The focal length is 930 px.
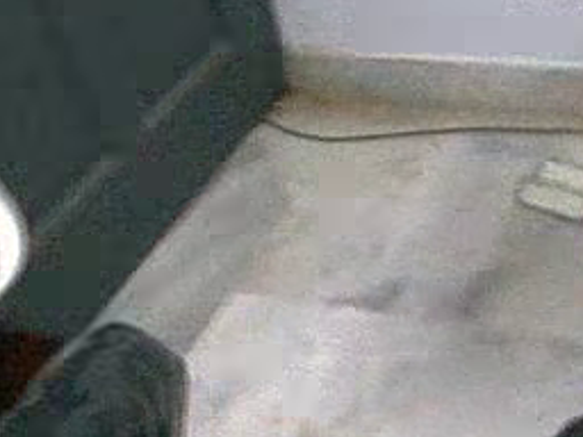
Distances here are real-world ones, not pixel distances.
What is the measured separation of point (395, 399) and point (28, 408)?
37.61 inches

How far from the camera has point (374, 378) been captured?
1037mm

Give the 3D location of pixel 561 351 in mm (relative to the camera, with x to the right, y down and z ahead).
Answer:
(300, 148, 1007)

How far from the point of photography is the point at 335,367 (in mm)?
1063

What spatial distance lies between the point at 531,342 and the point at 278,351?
11.67 inches

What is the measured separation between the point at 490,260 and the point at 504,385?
212 millimetres

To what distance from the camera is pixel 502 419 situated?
3.118 feet

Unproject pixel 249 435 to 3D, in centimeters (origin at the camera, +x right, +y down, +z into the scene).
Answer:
(-4.7, 24.1, 101.0)

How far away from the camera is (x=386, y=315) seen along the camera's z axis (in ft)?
3.654

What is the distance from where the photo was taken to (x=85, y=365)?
85 mm

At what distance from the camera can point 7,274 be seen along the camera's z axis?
441 mm

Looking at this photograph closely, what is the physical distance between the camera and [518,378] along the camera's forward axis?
3.249ft

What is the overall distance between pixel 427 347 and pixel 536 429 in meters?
0.173

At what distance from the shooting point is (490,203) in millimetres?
1245

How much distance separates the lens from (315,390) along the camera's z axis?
3.424 feet

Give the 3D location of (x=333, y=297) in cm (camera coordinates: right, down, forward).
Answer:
(5.3, 10.0, 116.1)
